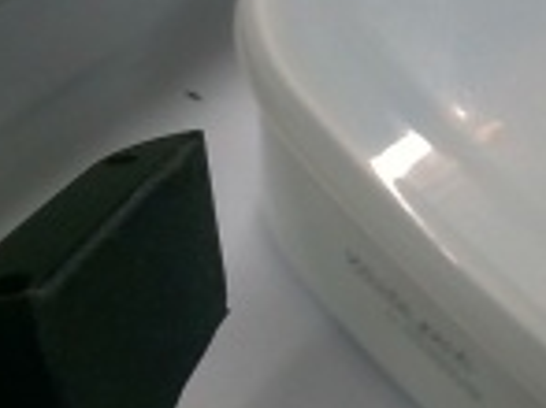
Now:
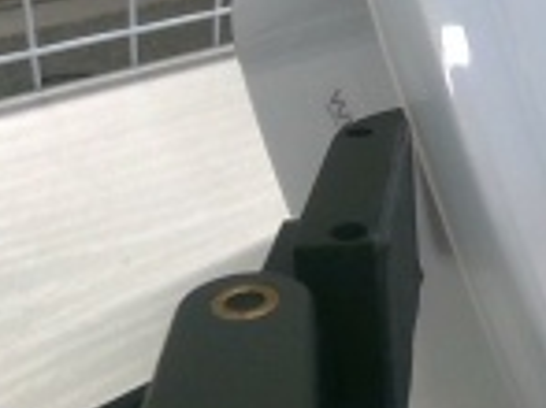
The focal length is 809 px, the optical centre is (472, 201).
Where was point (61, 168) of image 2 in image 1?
out of view
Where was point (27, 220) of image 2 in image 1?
out of view
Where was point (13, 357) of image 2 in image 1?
out of view
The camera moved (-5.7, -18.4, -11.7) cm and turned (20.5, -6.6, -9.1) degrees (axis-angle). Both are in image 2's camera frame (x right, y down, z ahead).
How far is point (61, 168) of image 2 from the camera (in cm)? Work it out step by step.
Same point in image 1: out of view, so can't triangulate
Depth by eye ≈ 45.4 cm
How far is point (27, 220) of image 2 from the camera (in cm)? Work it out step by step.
Same point in image 1: out of view, so can't triangulate
Depth by eye ≈ 42.3 cm
